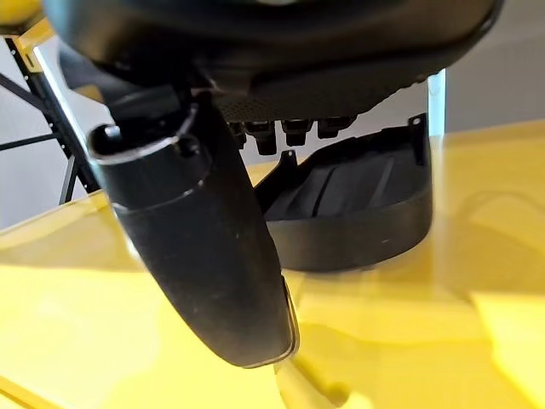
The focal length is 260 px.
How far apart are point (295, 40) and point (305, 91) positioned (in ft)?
0.045

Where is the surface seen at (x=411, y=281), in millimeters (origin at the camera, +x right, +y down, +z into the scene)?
(78, 38, 143)

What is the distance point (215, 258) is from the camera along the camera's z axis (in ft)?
0.218

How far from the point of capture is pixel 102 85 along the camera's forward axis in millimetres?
56

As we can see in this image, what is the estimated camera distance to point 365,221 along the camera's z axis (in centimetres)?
14.7

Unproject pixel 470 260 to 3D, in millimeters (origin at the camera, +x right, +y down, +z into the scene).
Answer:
(114, 27, 148)

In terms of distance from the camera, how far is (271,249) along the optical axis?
0.260 ft

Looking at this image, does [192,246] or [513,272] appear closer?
[192,246]

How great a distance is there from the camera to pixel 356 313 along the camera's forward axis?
0.132 m

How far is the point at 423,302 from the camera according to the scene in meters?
0.130

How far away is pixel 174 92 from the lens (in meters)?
0.057

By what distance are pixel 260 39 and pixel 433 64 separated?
0.127 feet

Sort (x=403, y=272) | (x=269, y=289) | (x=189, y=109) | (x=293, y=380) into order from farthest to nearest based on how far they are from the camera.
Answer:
(x=403, y=272), (x=293, y=380), (x=269, y=289), (x=189, y=109)

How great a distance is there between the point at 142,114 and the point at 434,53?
6.5 centimetres

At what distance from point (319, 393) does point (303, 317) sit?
0.037 metres

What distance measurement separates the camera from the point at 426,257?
15.7cm

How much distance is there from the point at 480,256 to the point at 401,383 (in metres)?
0.094

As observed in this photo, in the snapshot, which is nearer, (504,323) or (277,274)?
(277,274)

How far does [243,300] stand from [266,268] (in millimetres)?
11

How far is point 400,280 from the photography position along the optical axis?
0.476 ft

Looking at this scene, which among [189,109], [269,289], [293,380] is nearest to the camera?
[189,109]

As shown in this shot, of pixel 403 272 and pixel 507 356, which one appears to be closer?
pixel 507 356

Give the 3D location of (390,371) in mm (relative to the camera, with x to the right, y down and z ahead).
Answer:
(49, 65, 106)
